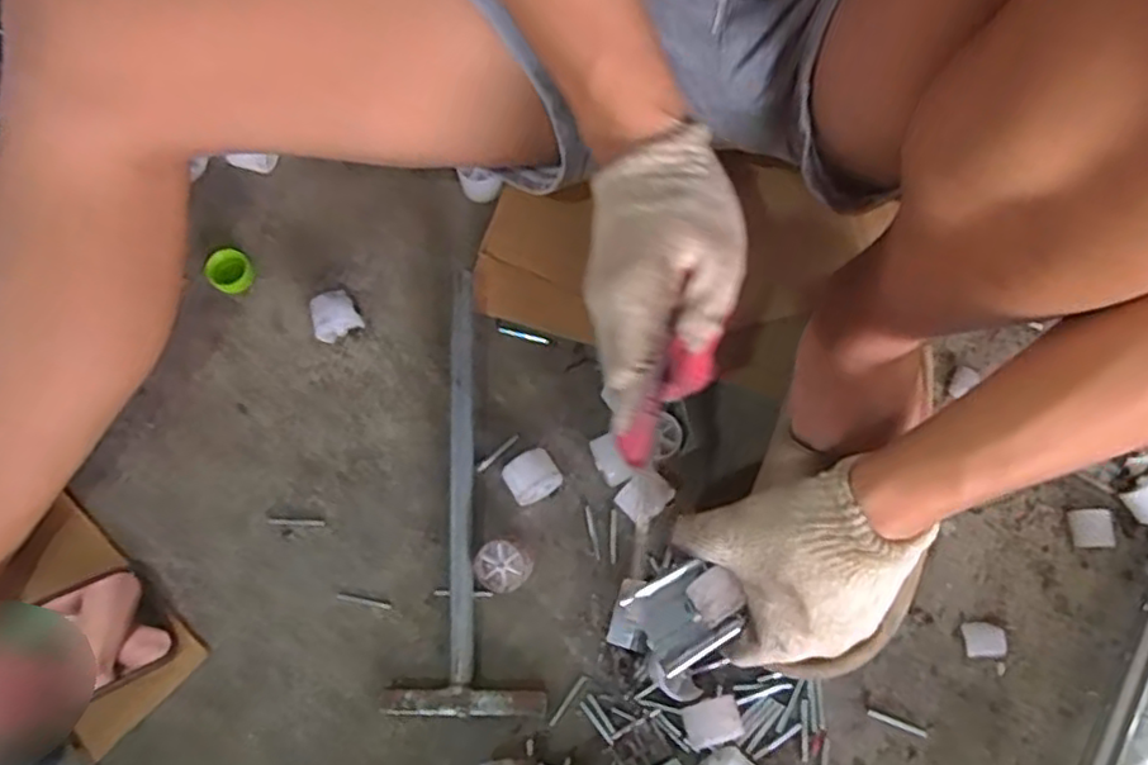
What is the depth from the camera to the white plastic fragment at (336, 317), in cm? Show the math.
Edges: (313, 334), (360, 312)
Actual span across the line of sight ~ 3.8 cm
Apparent span = sqrt((360 - 313)**2 + (334 - 312)**2) = 52 px
Focal length ~ 780 px
Distance = focal length * actual span / apparent span = 780 * 3.8 / 52 = 57.0 cm
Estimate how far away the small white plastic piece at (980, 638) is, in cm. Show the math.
Edges: (961, 639), (1007, 639)
Actual span across the line of sight ~ 3.1 cm
Apparent span = 1007 - 961 = 46 px
Distance = focal length * actual span / apparent span = 780 * 3.1 / 46 = 52.6 cm
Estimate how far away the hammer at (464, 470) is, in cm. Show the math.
Edges: (467, 273), (459, 718)
Actual span across the line of sight ~ 30.1 cm
Apparent span = sqrt((467 - 459)**2 + (718 - 273)**2) = 445 px
Distance = focal length * actual span / apparent span = 780 * 30.1 / 445 = 52.8 cm
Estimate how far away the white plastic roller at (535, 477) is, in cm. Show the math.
Edges: (508, 490), (554, 462)
Actual span across the line of sight ~ 3.7 cm
Apparent span = sqrt((554 - 508)**2 + (490 - 462)**2) = 54 px
Distance = focal length * actual span / apparent span = 780 * 3.7 / 54 = 53.4 cm
